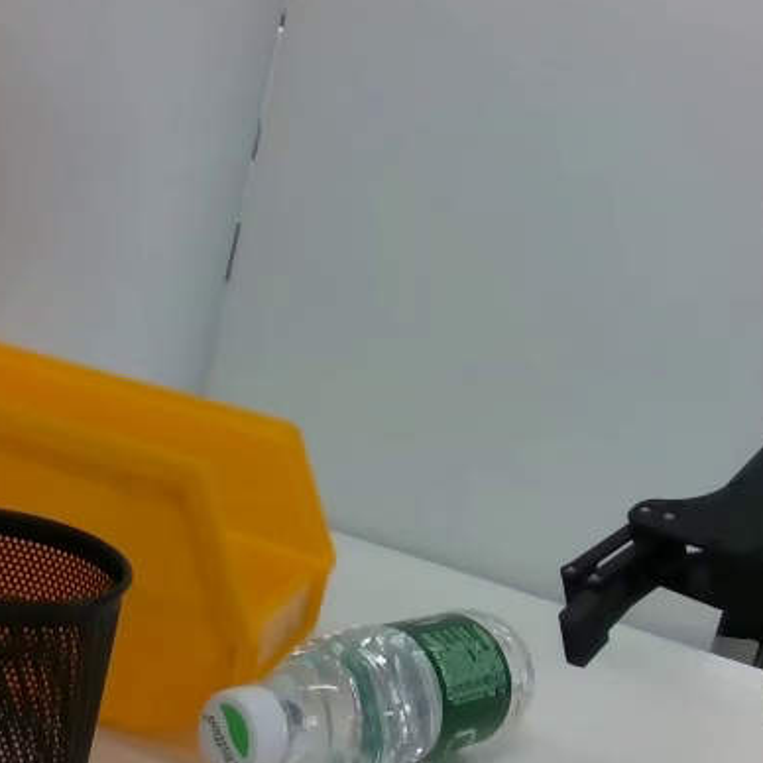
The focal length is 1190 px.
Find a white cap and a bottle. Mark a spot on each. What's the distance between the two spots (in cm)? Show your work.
White cap: pixel (242, 732), depth ~ 43.5 cm
Bottle: pixel (364, 703), depth ~ 46.9 cm
Gap across the image ~ 4.7 cm
Depth gap = 46.9 - 43.5 = 3.4 cm
Straight-line distance = sqrt(gap across the image**2 + depth gap**2) = sqrt(4.7**2 + 3.4**2) = 5.8 cm
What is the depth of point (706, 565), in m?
0.476
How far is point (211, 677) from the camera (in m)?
0.469
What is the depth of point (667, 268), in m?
0.792
